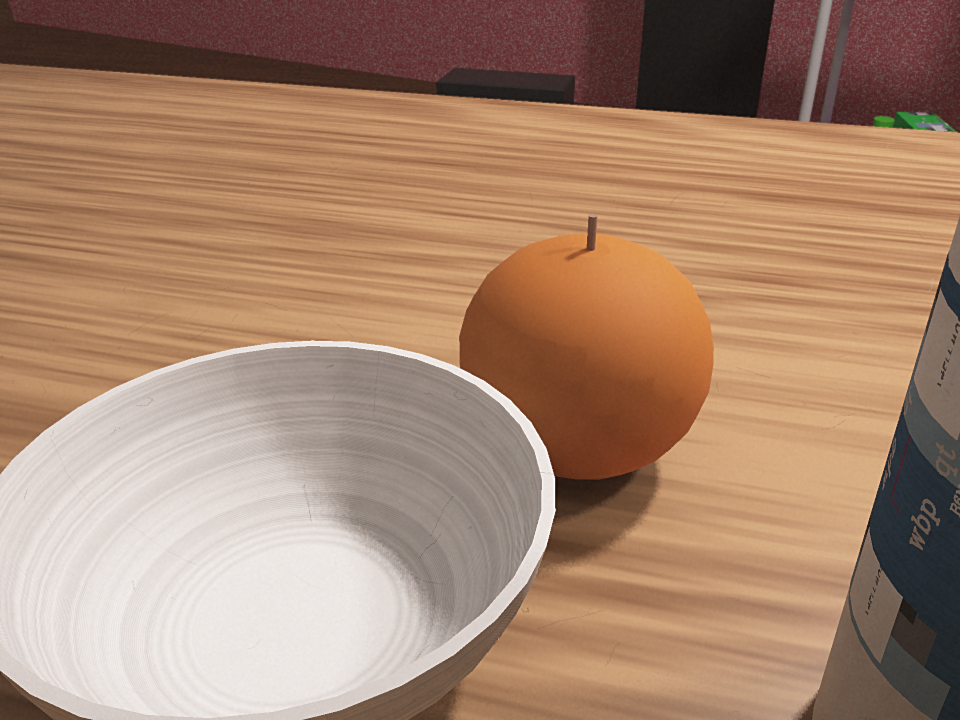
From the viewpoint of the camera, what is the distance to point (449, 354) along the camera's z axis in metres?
0.340

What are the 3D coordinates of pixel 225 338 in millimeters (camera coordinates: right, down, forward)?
(-101, -9, 351)

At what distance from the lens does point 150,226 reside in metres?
0.447

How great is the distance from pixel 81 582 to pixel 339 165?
35.2cm

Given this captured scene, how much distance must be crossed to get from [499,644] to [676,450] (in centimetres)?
9.8

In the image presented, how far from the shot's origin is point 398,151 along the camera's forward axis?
544 millimetres

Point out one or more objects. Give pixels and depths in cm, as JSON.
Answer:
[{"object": "bowl", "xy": [270, 538], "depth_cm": 24.8}]

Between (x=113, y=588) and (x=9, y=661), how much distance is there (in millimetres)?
61

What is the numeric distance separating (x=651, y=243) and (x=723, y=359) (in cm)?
10.7

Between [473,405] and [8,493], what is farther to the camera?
[473,405]

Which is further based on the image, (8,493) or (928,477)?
(8,493)

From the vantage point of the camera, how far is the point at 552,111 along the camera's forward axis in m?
0.614

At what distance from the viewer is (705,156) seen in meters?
0.532

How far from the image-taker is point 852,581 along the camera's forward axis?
180mm

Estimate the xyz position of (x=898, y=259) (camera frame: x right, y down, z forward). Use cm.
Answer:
(19.3, -4.6, 40.9)

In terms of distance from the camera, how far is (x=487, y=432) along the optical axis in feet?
0.771

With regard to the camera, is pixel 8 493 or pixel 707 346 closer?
pixel 8 493

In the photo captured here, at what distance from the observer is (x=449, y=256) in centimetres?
41.5
